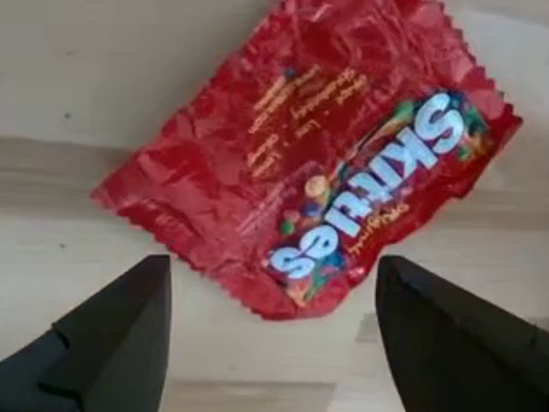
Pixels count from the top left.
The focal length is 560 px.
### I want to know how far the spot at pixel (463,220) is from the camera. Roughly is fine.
about 16 cm

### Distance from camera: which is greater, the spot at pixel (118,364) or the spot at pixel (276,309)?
the spot at pixel (276,309)

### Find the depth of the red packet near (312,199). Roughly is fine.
about 13 cm

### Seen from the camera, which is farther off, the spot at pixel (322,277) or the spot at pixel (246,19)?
the spot at pixel (322,277)

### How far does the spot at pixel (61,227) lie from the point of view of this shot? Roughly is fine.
about 14 cm

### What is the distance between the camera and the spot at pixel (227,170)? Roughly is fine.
about 13 cm

